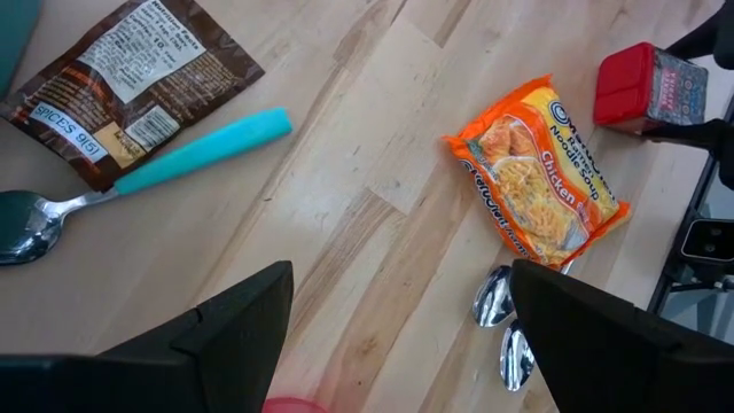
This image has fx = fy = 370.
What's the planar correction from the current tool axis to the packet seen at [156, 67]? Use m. left by 0.137; up by 0.060
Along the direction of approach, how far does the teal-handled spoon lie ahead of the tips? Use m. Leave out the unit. 0.086
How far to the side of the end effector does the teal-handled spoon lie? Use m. left by 0.191
